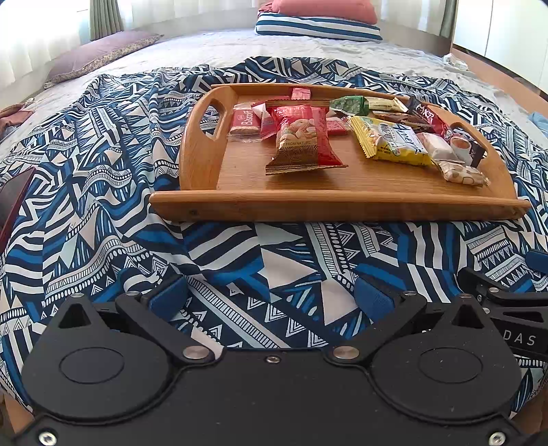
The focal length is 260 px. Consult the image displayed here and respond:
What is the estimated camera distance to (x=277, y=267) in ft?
0.514

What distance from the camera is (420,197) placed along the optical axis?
16.9 cm

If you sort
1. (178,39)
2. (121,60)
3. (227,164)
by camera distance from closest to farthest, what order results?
(227,164), (121,60), (178,39)

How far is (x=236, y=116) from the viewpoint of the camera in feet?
0.898

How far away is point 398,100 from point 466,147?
0.146 meters

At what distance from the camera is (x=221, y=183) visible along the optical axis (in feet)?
0.673

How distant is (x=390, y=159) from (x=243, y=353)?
228 millimetres

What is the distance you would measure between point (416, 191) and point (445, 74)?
2.761ft

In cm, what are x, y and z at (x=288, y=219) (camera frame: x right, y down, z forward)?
(1.1, 0.2, 18.0)

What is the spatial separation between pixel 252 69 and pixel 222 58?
256 mm

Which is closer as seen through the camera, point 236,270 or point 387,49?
point 236,270

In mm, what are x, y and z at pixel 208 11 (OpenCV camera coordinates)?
(-399, -1263, 1164)

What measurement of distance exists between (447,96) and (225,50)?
0.657m

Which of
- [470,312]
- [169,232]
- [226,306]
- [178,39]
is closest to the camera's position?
[470,312]

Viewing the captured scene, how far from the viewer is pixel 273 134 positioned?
242 millimetres

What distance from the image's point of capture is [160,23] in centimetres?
117.2

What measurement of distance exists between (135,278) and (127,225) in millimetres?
52

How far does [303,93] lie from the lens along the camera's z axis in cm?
31.3

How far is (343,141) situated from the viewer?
0.834ft

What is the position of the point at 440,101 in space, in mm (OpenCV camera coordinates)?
(358, -244, 418)

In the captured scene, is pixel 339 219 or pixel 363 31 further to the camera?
pixel 363 31

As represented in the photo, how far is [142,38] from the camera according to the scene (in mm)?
1055

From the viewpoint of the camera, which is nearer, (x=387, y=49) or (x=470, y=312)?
(x=470, y=312)
